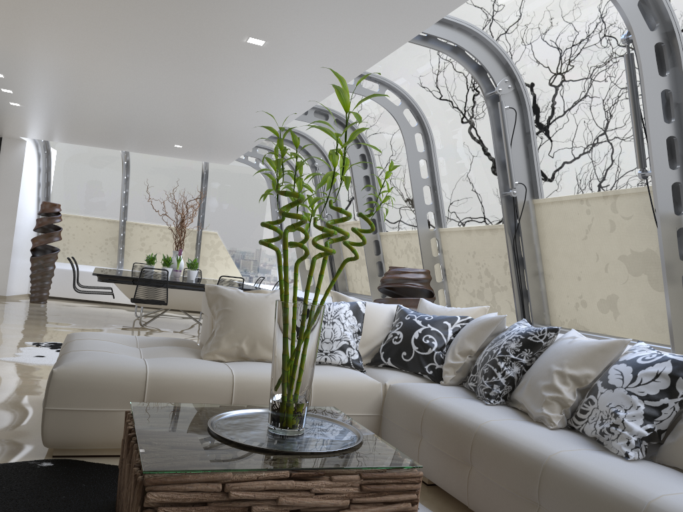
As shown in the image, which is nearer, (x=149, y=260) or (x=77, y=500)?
(x=77, y=500)

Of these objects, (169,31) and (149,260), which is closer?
(169,31)

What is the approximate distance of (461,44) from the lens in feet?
16.1

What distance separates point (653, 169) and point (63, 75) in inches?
229

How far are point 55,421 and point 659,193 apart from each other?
3.72 m

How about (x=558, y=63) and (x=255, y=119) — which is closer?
(x=558, y=63)

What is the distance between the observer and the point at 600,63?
431cm

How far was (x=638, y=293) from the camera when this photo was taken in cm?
430

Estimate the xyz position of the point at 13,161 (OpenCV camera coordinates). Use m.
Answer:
(-5.97, -1.72, 10.76)

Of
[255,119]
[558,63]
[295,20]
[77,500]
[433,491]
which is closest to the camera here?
[77,500]

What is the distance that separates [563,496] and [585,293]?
290 cm

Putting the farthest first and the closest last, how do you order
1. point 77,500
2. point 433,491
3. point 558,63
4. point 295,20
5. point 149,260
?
point 149,260
point 558,63
point 295,20
point 433,491
point 77,500

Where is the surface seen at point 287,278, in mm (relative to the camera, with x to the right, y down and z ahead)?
(-214, 88, 2331)

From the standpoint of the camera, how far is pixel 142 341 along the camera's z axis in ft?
13.2

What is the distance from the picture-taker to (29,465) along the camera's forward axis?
9.18ft

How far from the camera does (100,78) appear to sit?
636 centimetres

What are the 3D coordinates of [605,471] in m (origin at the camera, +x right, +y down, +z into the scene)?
(0.95, 0.77, 2.12)

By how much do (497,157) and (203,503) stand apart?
161 inches

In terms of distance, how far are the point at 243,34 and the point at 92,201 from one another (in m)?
8.50

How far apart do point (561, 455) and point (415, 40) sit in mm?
3590

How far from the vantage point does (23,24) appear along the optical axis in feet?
16.5

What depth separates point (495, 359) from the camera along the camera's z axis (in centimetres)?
320

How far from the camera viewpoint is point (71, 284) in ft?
38.6
